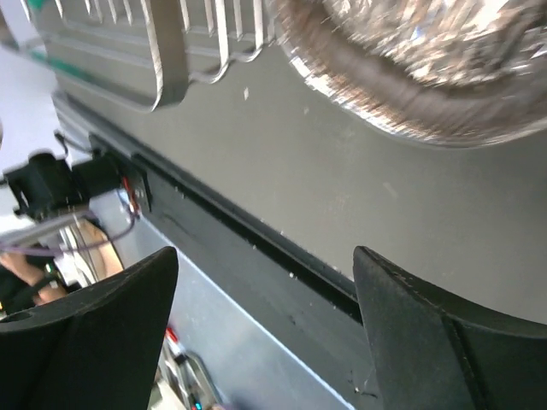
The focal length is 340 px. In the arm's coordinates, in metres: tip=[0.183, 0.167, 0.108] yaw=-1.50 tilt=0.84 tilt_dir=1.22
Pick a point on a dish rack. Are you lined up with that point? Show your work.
Dish rack: pixel (173, 44)
Where the gripper would land if lowered straight down: (380, 180)
Gap right in the image ≈ -0.039 m
Gap up in the image ≈ 0.082 m
Image right, in the arm's axes = (cos(yaw), sin(yaw)) = (cos(-1.50), sin(-1.50)) = (0.071, -0.997)
Image up, in the arm's axes = (-sin(yaw), cos(yaw)) = (0.997, 0.071)
Move = gap right · image right + gap up · image up = -0.039 · (0.071, -0.997) + 0.082 · (0.997, 0.071) = (0.079, 0.045) m
Goal = tip + move = (0.183, 0.167) + (0.079, 0.045) = (0.262, 0.212) m
Distance to move = √(0.079² + 0.045²) = 0.091 m
Lined up (within 0.02 m)? 0.091 ≥ 0.02, so no
